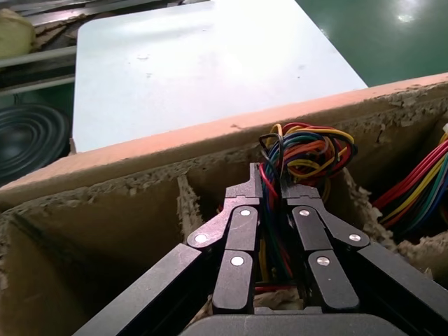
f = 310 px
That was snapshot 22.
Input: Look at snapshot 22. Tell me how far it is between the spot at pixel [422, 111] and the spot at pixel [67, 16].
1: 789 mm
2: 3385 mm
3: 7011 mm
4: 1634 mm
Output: 4: 1634 mm
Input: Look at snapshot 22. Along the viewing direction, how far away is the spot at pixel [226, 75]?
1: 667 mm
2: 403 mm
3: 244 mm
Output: 1: 667 mm
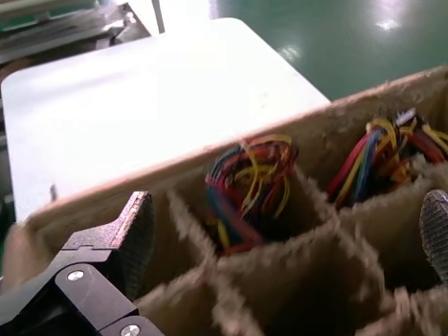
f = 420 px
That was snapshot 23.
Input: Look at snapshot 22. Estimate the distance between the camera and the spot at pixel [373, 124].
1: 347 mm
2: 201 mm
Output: 2: 201 mm
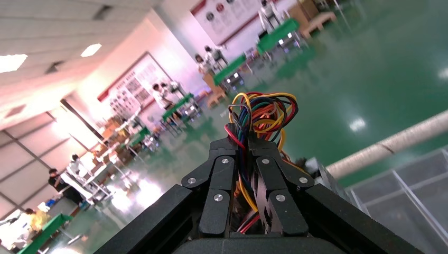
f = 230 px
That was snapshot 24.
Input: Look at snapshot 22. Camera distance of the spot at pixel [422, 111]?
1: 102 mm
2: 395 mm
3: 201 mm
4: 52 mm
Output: 3: 201 mm
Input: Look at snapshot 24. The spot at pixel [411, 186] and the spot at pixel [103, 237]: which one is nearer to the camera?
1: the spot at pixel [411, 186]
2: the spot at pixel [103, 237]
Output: 1: the spot at pixel [411, 186]
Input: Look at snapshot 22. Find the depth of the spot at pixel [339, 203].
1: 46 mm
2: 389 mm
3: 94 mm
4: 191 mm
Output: 4: 191 mm
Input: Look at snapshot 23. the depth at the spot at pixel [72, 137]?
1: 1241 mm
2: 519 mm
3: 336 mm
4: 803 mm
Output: 4: 803 mm
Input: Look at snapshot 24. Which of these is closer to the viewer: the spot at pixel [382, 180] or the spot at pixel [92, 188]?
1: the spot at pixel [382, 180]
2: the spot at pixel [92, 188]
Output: 1: the spot at pixel [382, 180]
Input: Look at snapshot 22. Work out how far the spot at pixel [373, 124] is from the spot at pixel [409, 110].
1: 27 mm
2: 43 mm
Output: 1: 27 mm
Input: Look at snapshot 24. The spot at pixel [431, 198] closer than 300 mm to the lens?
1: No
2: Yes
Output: 1: No
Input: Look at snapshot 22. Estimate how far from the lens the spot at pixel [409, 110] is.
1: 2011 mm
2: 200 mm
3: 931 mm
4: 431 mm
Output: 2: 200 mm
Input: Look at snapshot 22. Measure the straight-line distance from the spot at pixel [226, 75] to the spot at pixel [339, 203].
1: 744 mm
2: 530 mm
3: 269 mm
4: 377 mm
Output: 2: 530 mm
